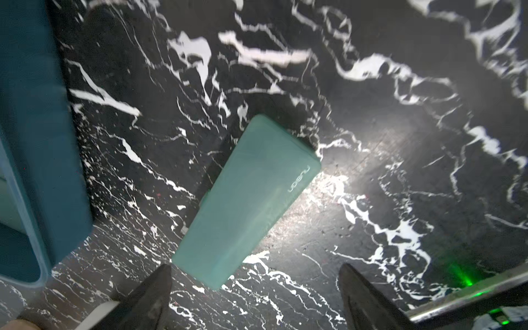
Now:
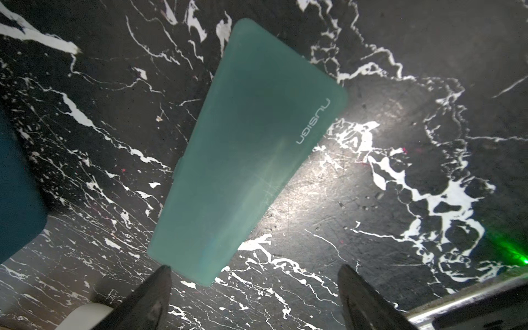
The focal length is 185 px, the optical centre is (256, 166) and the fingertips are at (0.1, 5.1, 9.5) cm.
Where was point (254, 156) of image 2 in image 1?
[258, 198]
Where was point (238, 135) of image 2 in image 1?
[249, 183]
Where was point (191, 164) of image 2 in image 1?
[214, 200]
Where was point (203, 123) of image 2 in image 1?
[226, 173]
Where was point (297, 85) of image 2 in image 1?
[289, 157]
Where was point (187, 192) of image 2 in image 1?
[208, 217]
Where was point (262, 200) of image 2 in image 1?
[263, 227]
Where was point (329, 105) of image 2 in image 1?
[309, 170]
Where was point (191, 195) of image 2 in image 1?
[211, 220]
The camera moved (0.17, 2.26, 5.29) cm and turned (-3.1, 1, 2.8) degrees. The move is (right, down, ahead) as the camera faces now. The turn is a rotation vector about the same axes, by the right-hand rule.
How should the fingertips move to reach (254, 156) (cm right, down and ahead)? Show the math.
Match in image 1: (258, 198)
Lens distortion: small, but non-square pixels can throw off triangulation
Estimated depth ≈ 11.8 cm
Right of the camera = (x − centre x) × depth / focal length = (254 − 256) × 11.8 / 185 = -0.1 cm
Down from the camera = (y − centre y) × depth / focal length = (156 − 166) × 11.8 / 185 = -0.6 cm
From the fingertips = (right, down, depth) − fingertips = (-0.1, -0.6, 11.8) − (0.1, 5.1, 9.5) = (-0.2, -5.7, 2.3) cm
Between the fingers? no
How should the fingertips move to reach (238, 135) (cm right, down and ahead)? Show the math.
Match in image 1: (249, 183)
Lens distortion: small, but non-square pixels can throw off triangulation
Estimated depth ≈ 11.4 cm
Right of the camera = (x − centre x) × depth / focal length = (238 − 256) × 11.4 / 185 = -1.1 cm
Down from the camera = (y − centre y) × depth / focal length = (135 − 166) × 11.4 / 185 = -1.9 cm
From the fingertips = (right, down, depth) − fingertips = (-1.1, -1.9, 11.4) − (0.1, 5.1, 9.5) = (-1.2, -7.0, 1.9) cm
Between the fingers? no
